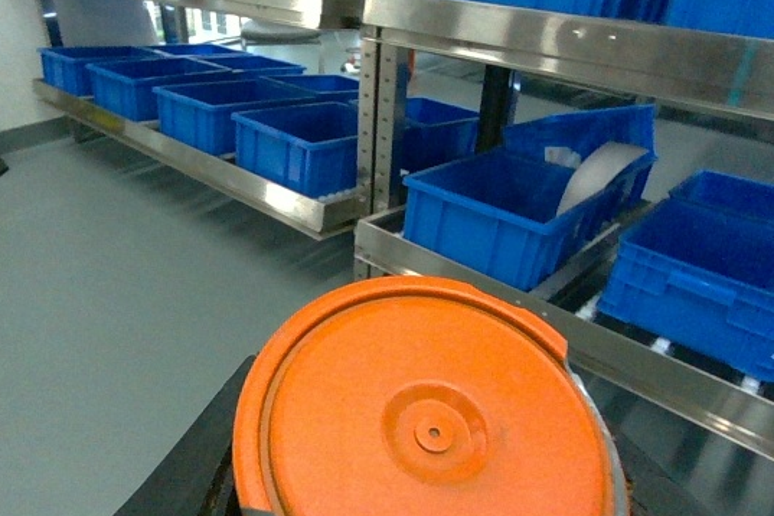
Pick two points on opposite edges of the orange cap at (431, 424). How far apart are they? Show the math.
Physical span ~ 4.1 cm
Opposite edges: (235, 424), (598, 424)
Span in pixels = 598 - 235 = 363 px
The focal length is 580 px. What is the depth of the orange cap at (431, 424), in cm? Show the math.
Depth = focal length * physical span / span in pixels = 580 * 4.1 / 363 = 6.6 cm
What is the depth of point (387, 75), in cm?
142.7
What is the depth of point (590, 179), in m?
1.508
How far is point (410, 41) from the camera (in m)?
1.171
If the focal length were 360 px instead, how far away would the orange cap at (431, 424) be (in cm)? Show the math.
Depth = focal length * physical span / span in pixels = 360 * 4.1 / 363 = 4.1 cm
